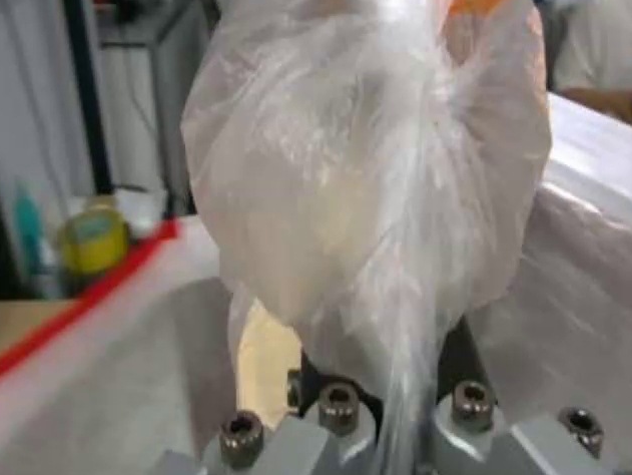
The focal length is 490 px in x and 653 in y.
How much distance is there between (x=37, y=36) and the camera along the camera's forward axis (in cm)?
121.4

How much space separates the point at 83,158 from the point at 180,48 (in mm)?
816

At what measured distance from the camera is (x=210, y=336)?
0.911 ft

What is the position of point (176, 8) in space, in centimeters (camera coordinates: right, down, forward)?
(-56.2, -69.4, 205.4)

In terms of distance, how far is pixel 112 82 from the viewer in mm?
1645

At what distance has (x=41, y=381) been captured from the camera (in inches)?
8.40

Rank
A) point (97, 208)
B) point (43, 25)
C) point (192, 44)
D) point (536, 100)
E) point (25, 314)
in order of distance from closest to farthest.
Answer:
point (536, 100) < point (25, 314) < point (97, 208) < point (43, 25) < point (192, 44)

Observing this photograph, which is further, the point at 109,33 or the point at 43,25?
the point at 109,33

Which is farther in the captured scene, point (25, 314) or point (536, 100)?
point (25, 314)

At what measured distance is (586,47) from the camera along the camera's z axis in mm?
1632

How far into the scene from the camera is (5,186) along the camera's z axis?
1034mm

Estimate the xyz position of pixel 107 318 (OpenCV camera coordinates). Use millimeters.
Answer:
(-101, 30, 240)

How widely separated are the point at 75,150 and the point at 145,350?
130.8cm

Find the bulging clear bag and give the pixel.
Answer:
(370, 124)

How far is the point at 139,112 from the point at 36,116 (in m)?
0.54

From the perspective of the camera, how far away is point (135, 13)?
5.987ft

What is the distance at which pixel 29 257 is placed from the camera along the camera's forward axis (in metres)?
0.97

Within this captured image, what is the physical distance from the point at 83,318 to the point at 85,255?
0.83 meters
